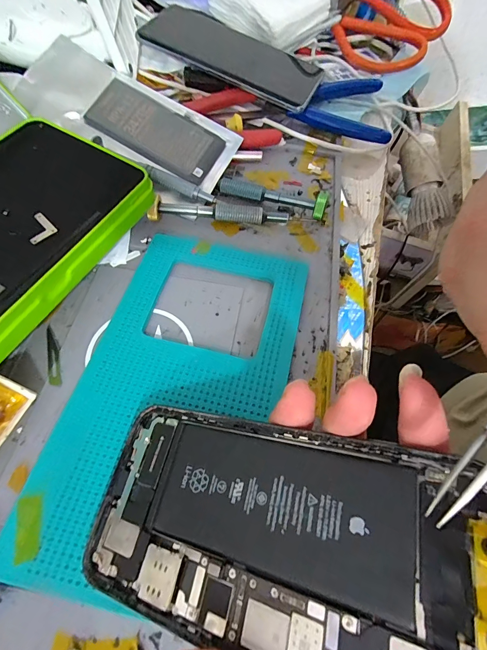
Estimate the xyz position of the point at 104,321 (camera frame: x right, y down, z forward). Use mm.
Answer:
(-86, -2, 200)

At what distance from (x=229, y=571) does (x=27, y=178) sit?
24.5 cm

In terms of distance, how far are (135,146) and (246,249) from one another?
11.8 centimetres

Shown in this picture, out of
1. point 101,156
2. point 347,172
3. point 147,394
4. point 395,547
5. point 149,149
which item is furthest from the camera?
point 347,172

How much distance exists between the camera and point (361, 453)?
0.384 feet

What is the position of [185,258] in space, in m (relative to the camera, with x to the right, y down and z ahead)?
(-0.039, -0.045, 0.220)

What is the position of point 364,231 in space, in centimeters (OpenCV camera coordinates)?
(9.3, -7.2, 24.9)

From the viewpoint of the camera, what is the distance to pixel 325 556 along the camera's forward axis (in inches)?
4.15

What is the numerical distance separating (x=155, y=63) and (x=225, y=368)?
0.302 m

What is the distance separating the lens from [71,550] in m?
0.142

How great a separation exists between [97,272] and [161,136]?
0.392ft

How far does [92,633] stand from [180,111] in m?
0.320

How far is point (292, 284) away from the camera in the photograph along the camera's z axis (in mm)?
211

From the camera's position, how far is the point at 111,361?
18.3 cm

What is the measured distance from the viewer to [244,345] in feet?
0.647

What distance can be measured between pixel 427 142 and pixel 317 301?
0.263 meters

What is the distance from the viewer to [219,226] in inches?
9.39

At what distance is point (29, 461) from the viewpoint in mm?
162

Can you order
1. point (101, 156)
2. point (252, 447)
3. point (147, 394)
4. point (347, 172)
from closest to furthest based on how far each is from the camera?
point (252, 447)
point (147, 394)
point (101, 156)
point (347, 172)

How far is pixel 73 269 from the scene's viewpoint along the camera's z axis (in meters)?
0.184

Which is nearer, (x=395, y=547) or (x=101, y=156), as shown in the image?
(x=395, y=547)

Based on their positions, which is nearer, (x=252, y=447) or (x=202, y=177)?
(x=252, y=447)

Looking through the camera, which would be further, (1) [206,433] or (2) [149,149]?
(2) [149,149]
